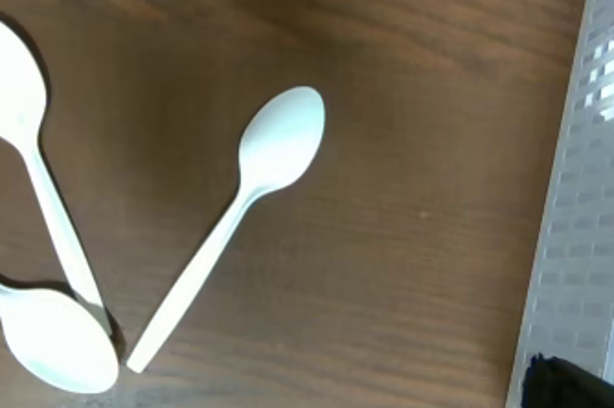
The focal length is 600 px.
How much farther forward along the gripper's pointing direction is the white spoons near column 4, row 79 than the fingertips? Approx. 9 in.
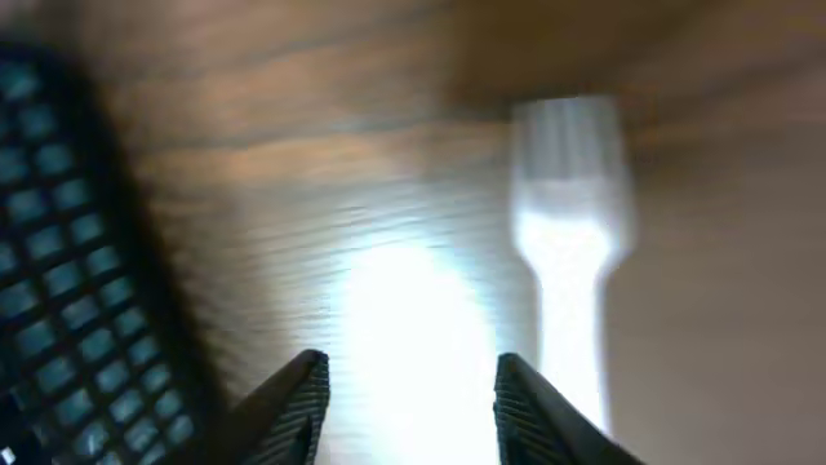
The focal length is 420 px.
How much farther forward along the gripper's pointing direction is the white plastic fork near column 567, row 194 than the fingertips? Approx. 2 in.
